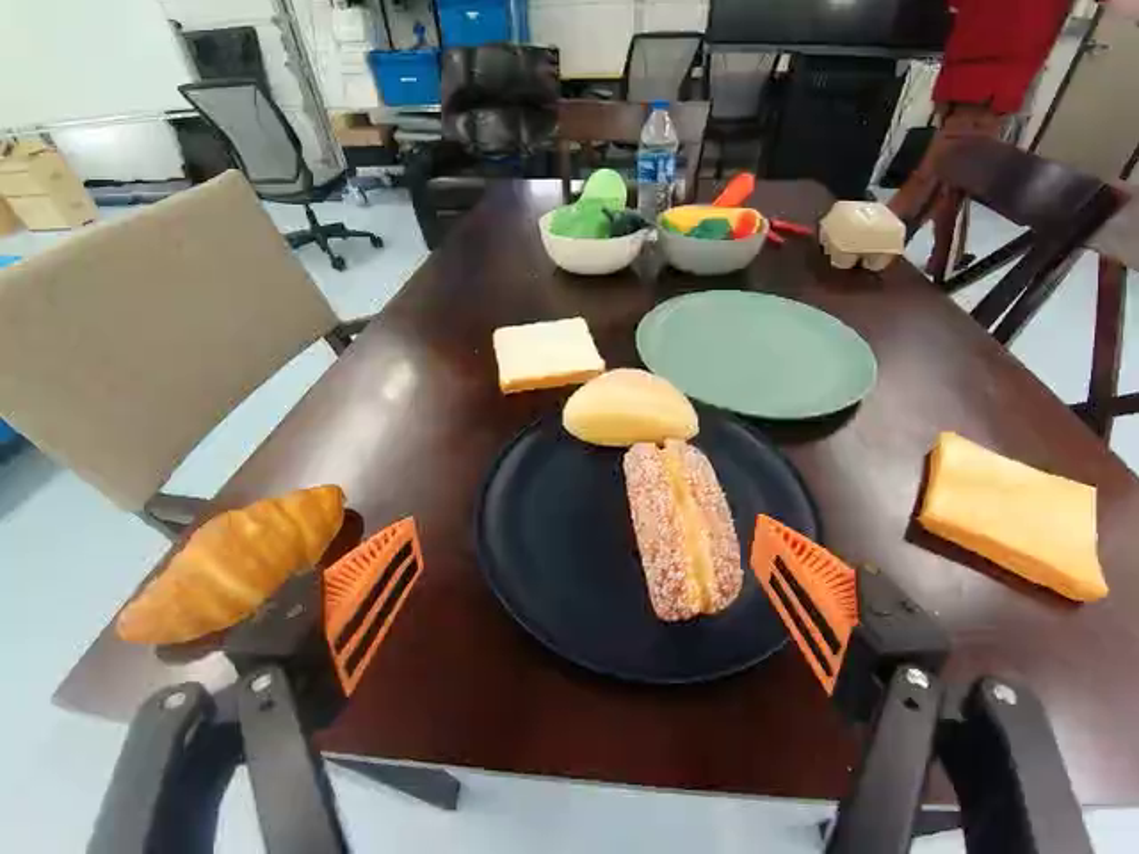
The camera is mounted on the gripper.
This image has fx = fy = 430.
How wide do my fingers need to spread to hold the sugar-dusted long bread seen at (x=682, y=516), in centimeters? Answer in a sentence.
To fit around the sugar-dusted long bread seen at (x=682, y=516), the fingers should spread 6.1cm.
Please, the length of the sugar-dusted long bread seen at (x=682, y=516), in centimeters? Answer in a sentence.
The maximum extent of the sugar-dusted long bread seen at (x=682, y=516) is roughly 11.6cm.
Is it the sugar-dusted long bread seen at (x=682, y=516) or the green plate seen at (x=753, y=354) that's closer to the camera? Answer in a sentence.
Comparing how far the sugar-dusted long bread seen at (x=682, y=516) and the green plate seen at (x=753, y=354) are from the camera, the nearer is the sugar-dusted long bread.
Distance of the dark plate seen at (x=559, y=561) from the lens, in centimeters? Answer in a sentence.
Along the camera's viewing axis, the dark plate seen at (x=559, y=561) is 29.9cm out.
